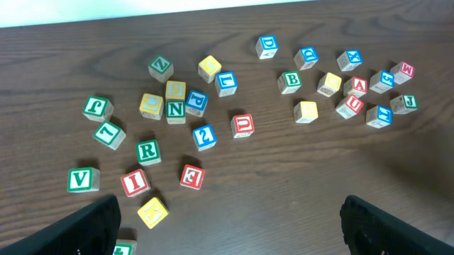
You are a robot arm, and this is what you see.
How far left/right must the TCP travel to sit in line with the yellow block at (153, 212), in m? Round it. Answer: Roughly 0.10 meters to the left for the yellow block at (153, 212).
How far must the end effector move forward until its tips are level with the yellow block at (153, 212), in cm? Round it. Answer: Around 16 centimeters forward.
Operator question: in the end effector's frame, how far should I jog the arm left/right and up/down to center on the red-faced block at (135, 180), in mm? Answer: In the gripper's frame, pointing the fingers straight at the red-faced block at (135, 180) calls for a shift of 130 millimeters to the left and 135 millimeters down.
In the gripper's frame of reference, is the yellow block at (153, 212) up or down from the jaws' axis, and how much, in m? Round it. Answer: In the end effector's frame, the vertical correction needed to align with the yellow block at (153, 212) is 0.17 meters down.
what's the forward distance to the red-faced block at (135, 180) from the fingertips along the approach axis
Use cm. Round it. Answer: That'd be 18 centimeters.
